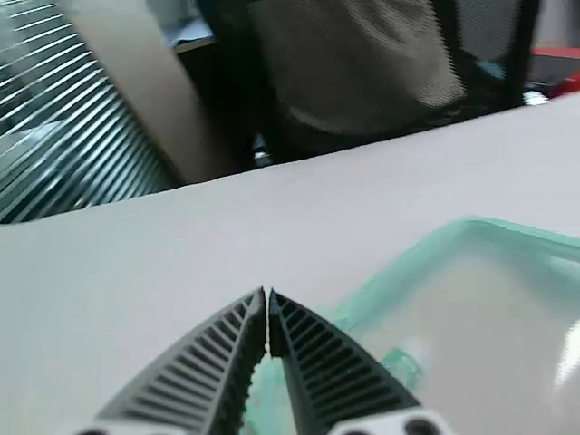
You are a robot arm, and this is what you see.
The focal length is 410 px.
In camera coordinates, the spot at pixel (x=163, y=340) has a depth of 29 cm.
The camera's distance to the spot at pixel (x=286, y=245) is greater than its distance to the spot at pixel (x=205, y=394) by 26 cm.
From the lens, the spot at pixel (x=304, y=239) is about 34 cm away.
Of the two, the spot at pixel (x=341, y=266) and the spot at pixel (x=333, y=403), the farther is the spot at pixel (x=341, y=266).
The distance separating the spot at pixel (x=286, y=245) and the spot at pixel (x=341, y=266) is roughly 6 cm.
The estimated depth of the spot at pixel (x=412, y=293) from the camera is 27 cm.
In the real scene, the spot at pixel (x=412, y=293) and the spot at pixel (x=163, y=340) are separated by 18 cm, point to point.
